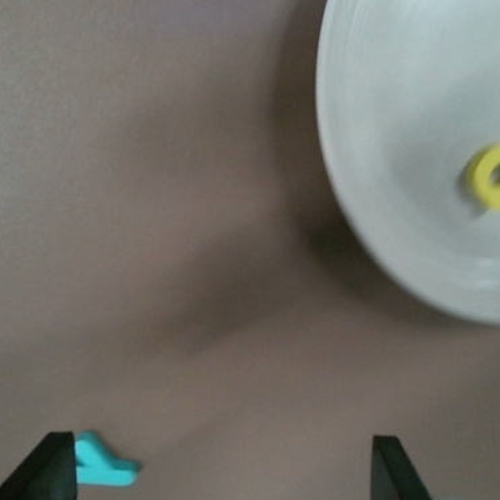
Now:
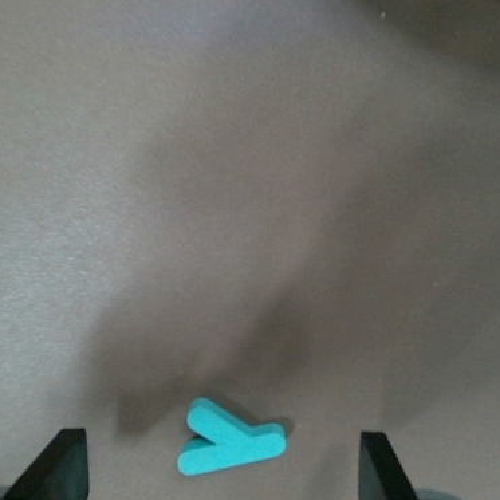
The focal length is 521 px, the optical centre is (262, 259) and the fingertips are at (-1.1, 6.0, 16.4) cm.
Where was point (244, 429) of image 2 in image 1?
[108, 462]
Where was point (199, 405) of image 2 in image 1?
[84, 439]
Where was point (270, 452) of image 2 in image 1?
[121, 481]
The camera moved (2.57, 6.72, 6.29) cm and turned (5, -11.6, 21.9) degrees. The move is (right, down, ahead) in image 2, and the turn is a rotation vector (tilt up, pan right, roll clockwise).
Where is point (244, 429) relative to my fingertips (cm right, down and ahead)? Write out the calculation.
In image 1: (108, 462)
Lens distortion: small
Without the rotation = (108, 462) rotated by (-5, 11.6, -21.9) degrees = (307, 534)
Parallax in y = 534 − 429 = 105 px
Pixels from centre = 534 − 259 = 275 px
Depth = (focal length × move down − pixels from centre × move ahead) ÷ parallax = (521 × 6.72 − 275 × 6.29) ÷ 105 = (3501.12 − 1729.75) ÷ 105 = 1771.37 ÷ 105 = 16.9 cm
Right of the camera = (x − centre x) × depth ÷ focal length = (244 − 262) × 16.9 ÷ 521 = -0.6 cm
Down from the camera = (y − centre y) × depth ÷ focal length = (429 − 259) × 16.9 ÷ 521 = 5.5 cm
Offset = (right, down, depth) − fingertips = (-0.6, 5.5, 16.9) − (-1.1, 6.0, 16.4) = (0.5, -0.5, 0.5) cm
Between the fingers? maybe
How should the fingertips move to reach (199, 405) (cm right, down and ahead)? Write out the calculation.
In image 1: (84, 439)
Lens distortion: small
Without the rotation = (84, 439) rotated by (-5, 11.6, -21.9) degrees = (276, 518)
Parallax in y = 518 − 405 = 113 px
Pixels from centre = 518 − 259 = 259 px
Depth = (focal length × move down − pixels from centre × move ahead) ÷ parallax = (521 × 6.72 − 259 × 6.29) ÷ 113 = (3501.12 − 1629.11) ÷ 113 = 1872.01 ÷ 113 = 16.6 cm
Right of the camera = (x − centre x) × depth ÷ focal length = (199 − 262) × 16.6 ÷ 521 = -2.0 cm
Down from the camera = (y − centre y) × depth ÷ focal length = (405 − 259) × 16.6 ÷ 521 = 4.7 cm
Offset = (right, down, depth) − fingertips = (-2.0, 4.7, 16.6) − (-1.1, 6.0, 16.4) = (-0.9, -1.3, 0.2) cm
Between the fingers? maybe
